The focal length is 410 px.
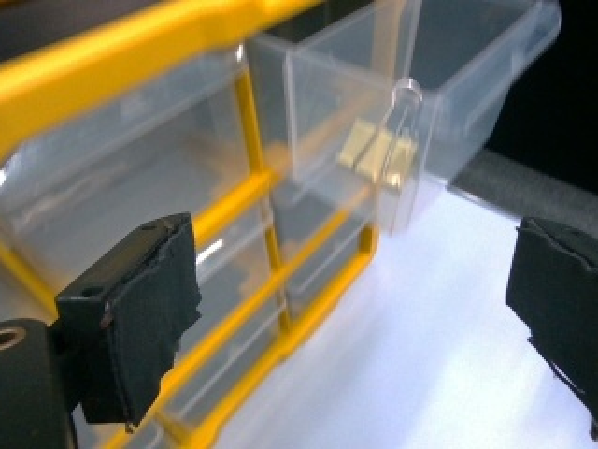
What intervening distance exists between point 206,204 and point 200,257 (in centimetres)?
2.8

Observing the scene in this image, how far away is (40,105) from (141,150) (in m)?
0.047

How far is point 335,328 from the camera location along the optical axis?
0.403 metres

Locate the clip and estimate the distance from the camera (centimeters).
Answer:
(374, 156), 18.0 centimeters

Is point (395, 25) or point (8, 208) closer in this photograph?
point (8, 208)

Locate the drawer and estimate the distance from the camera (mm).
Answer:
(481, 75), 154 mm

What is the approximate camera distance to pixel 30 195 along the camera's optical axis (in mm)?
135

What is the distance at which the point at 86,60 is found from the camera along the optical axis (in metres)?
0.132

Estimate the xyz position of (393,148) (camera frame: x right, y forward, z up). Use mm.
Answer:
(40, 171, 32)

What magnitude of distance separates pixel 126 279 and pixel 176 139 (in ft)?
0.403

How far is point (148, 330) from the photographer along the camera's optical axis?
7.7cm

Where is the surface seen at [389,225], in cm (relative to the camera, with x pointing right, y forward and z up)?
(4.6, 20.4, 0.0)

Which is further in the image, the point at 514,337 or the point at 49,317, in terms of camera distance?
the point at 514,337

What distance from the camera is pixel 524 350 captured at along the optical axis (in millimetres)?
375

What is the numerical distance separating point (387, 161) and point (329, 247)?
17.2 centimetres

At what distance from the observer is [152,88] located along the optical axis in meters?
0.153

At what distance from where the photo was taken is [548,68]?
1.045m

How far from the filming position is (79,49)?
0.133 m

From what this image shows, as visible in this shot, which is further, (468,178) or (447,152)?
(468,178)
